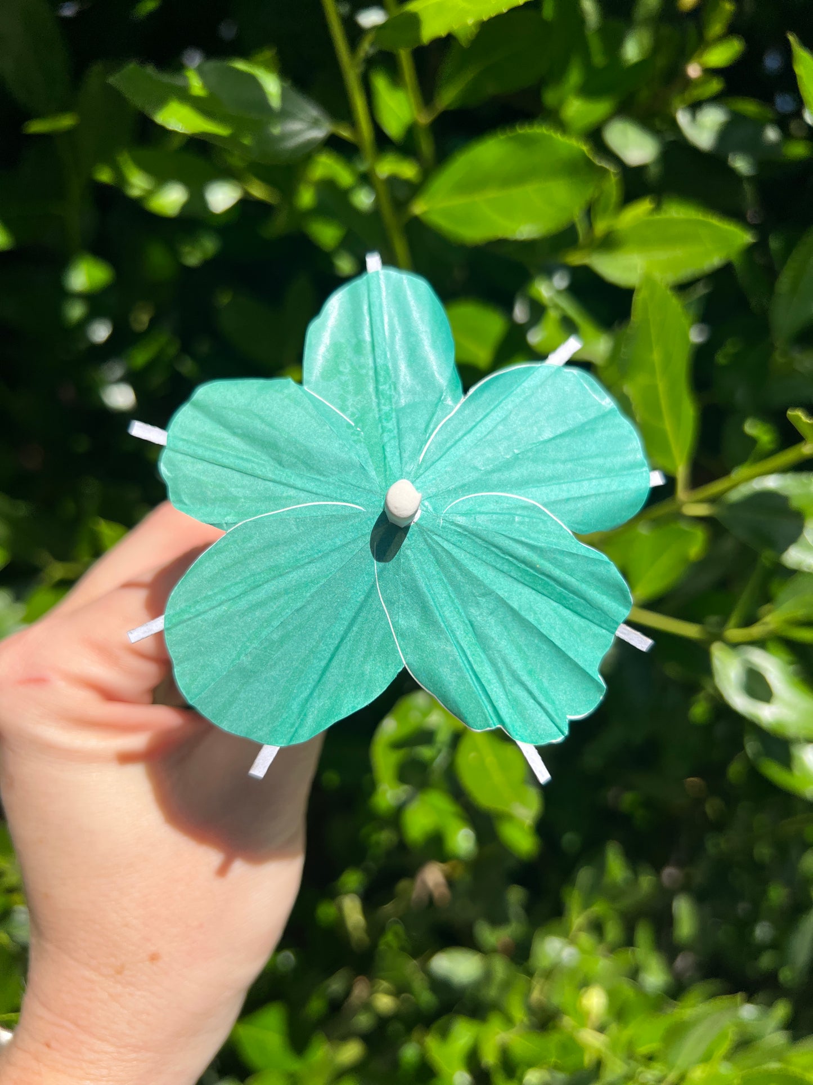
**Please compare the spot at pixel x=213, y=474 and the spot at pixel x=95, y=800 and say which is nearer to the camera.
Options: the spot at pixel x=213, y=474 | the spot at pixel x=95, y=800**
the spot at pixel x=213, y=474

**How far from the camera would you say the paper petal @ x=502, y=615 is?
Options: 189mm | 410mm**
189mm

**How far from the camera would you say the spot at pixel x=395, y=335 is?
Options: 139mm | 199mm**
199mm

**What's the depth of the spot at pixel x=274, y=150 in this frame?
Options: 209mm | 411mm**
209mm

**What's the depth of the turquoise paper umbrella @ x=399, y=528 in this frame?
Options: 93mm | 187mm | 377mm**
187mm

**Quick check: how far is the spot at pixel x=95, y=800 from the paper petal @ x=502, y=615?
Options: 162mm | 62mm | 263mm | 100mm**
100mm

